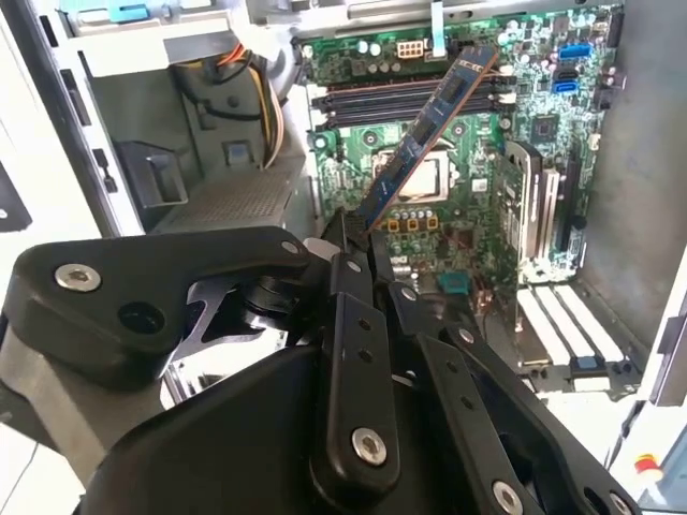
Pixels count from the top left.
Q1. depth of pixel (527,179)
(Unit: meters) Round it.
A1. The depth is 0.31 m.

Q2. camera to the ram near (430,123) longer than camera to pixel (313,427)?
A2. yes

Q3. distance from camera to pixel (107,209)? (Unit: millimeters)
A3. Depth: 237 mm.

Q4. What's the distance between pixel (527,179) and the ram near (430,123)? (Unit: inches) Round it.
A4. ~7 in

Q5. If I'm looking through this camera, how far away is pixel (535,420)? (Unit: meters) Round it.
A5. Looks like 0.09 m.

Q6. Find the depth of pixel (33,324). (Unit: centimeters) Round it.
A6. I'd estimate 6 cm.

